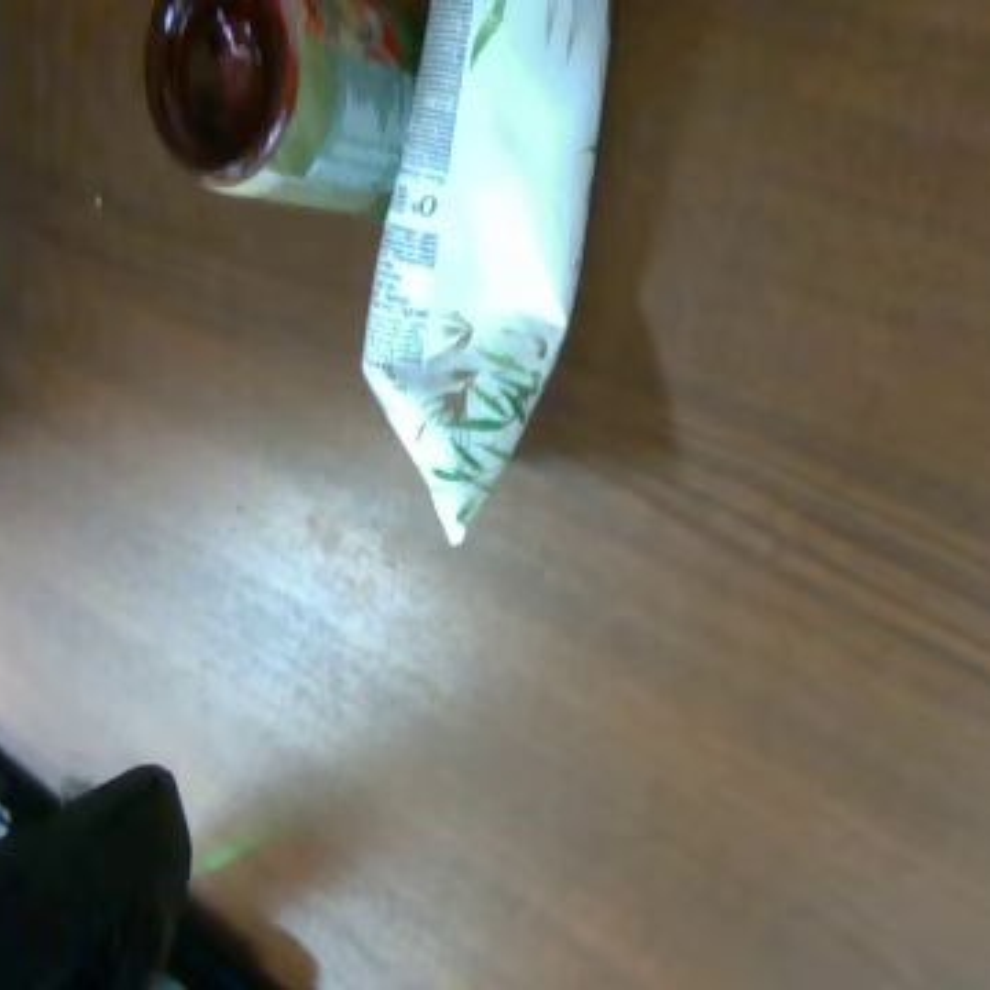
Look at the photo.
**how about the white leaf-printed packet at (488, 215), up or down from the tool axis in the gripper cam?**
up

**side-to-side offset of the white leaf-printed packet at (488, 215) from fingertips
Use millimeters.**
42 mm left

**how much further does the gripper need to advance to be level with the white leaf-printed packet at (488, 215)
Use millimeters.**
205 mm

